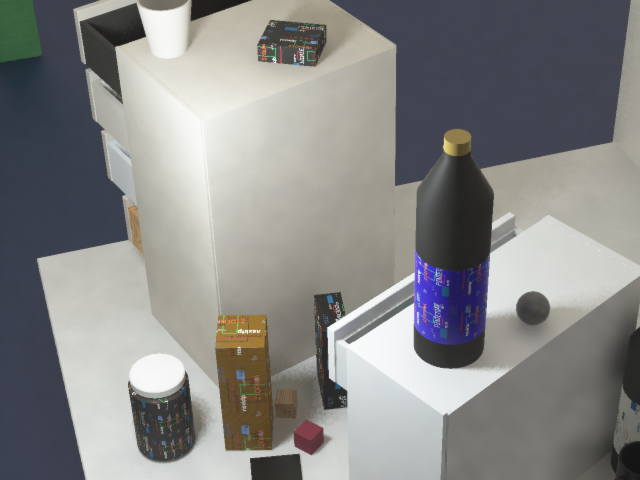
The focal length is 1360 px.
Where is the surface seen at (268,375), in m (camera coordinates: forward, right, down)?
(1.957, -0.074, 0.195)

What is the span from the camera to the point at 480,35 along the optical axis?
435.9cm

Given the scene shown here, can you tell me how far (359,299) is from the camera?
2.160 m

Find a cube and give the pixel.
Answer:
[286,403]

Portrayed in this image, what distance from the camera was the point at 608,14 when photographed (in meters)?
4.443

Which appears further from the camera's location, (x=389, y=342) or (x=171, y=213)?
(x=171, y=213)

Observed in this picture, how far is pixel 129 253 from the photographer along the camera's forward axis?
2.384 metres

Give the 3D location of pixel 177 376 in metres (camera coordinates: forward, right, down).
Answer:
(1.929, -0.202, 0.194)

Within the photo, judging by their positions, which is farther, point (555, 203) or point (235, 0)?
point (555, 203)

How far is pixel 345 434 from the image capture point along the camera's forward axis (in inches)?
79.91

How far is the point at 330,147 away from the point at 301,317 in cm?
29.9

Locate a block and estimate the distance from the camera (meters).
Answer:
(308, 437), 1.984 meters

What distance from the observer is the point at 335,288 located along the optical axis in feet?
6.929

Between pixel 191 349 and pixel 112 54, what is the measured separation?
48.5 centimetres

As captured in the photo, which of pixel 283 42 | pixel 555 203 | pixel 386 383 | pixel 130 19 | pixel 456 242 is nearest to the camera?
pixel 456 242

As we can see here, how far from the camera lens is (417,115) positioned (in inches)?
157.53

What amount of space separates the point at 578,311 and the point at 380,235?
1.488 feet

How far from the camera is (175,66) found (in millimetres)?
1894

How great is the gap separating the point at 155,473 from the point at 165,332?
1.004 ft
